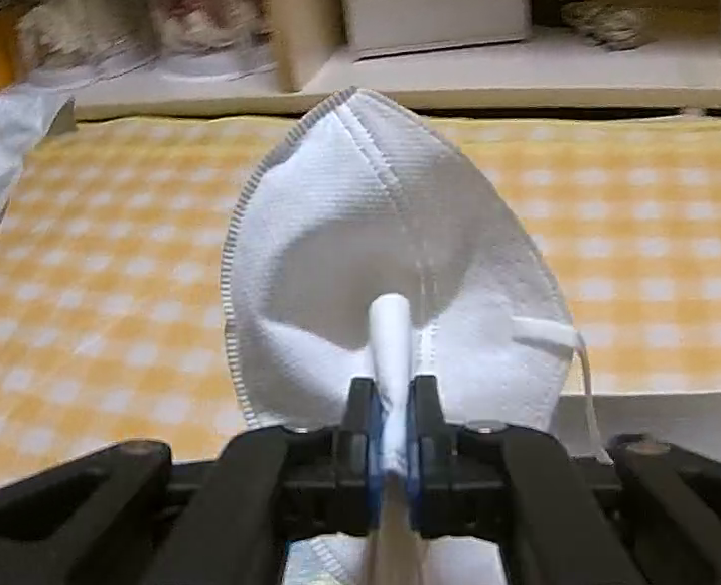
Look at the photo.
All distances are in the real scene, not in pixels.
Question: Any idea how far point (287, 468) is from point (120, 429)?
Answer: 14.0 inches

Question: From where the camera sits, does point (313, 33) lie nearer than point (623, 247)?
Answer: No

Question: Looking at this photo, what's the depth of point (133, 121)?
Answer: 27.9 inches

